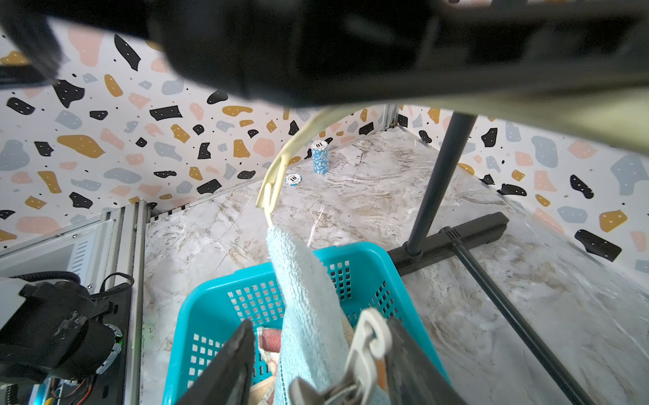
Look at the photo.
the teal basket at (217, 301) distance from fingertips (cm) ... 24.5
